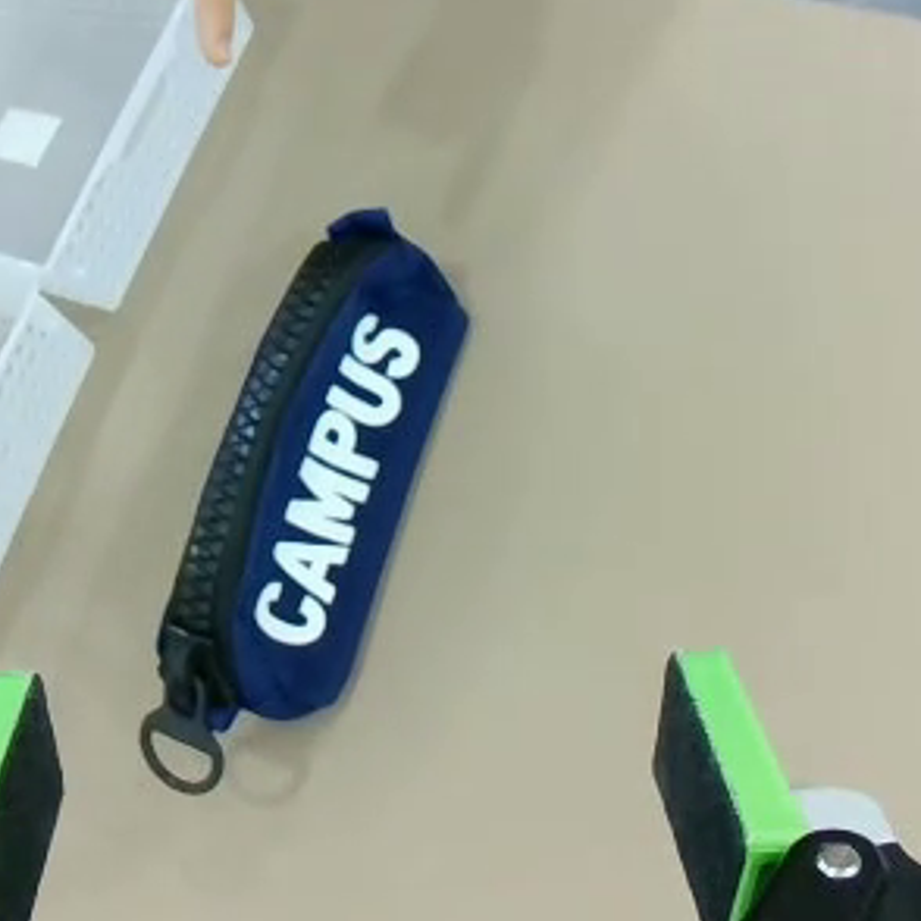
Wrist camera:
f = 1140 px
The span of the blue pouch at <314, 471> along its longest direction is 25 cm.
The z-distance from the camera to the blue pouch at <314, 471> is 49 cm.
